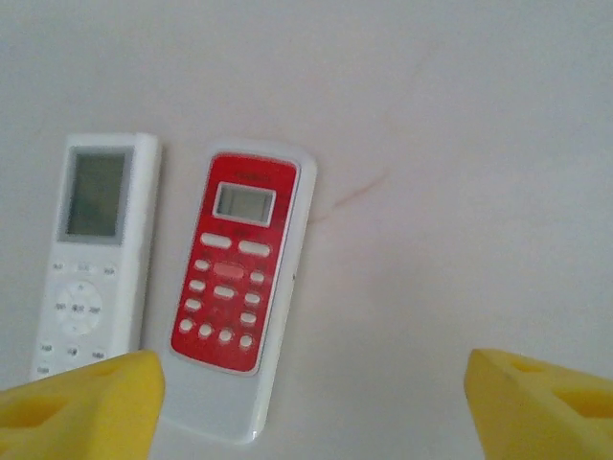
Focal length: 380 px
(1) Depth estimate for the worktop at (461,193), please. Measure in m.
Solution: Its depth is about 0.168 meters.
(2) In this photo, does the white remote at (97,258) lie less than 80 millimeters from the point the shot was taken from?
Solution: Nope.
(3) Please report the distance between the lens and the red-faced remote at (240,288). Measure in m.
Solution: That's 0.169 meters.
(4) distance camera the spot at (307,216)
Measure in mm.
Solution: That's 179 millimeters.
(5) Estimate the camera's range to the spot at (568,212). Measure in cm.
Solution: About 15.7 centimeters from the camera.
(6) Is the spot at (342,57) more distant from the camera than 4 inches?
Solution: Yep.
